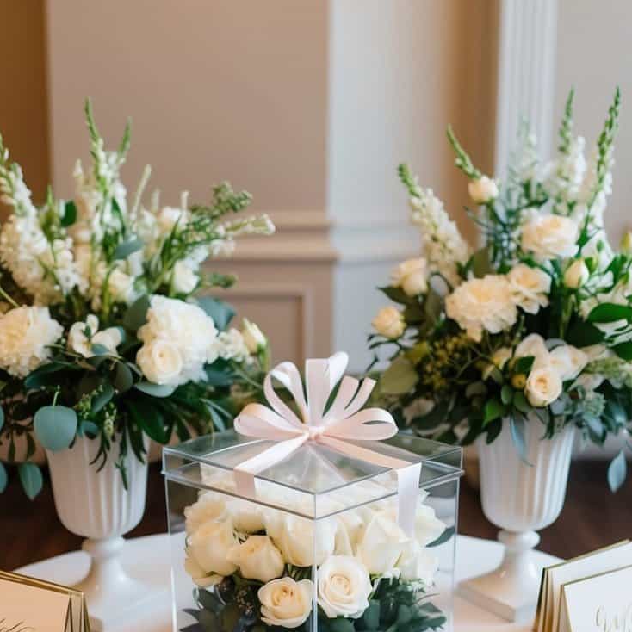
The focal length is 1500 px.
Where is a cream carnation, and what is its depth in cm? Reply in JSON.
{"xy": [177, 337], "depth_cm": 150.2}
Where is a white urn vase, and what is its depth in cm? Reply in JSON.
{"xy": [100, 522], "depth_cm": 159.1}
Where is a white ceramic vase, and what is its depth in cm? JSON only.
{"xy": [519, 514], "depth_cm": 162.5}
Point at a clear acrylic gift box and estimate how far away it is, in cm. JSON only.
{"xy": [310, 558], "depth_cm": 132.2}
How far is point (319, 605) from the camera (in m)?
1.327
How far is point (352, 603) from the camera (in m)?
1.322
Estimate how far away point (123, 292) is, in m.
1.561
